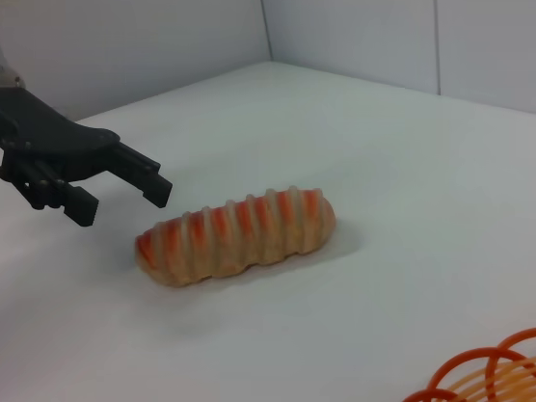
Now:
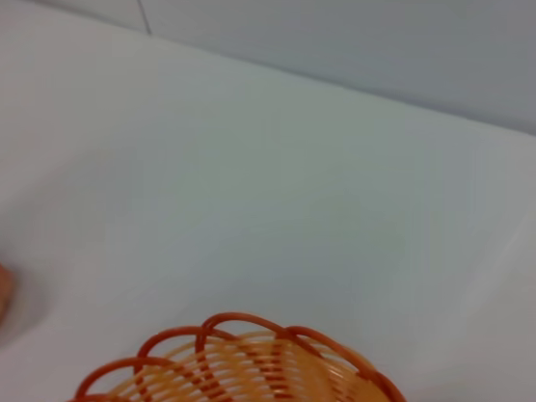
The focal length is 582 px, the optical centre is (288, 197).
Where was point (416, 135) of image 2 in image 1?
out of view
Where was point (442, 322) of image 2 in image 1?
out of view
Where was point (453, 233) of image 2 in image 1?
out of view
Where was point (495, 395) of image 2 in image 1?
out of view
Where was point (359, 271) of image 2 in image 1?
out of view
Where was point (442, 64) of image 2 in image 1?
out of view
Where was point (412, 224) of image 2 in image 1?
out of view
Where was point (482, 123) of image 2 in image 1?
out of view
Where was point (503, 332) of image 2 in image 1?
out of view
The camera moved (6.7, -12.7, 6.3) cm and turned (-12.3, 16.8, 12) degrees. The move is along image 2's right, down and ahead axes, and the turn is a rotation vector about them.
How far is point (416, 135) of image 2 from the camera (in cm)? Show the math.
In image 1: out of view, so can't triangulate
Depth ~ 45.0 cm
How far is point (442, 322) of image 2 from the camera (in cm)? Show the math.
In image 1: out of view, so can't triangulate
Depth ~ 32.8 cm
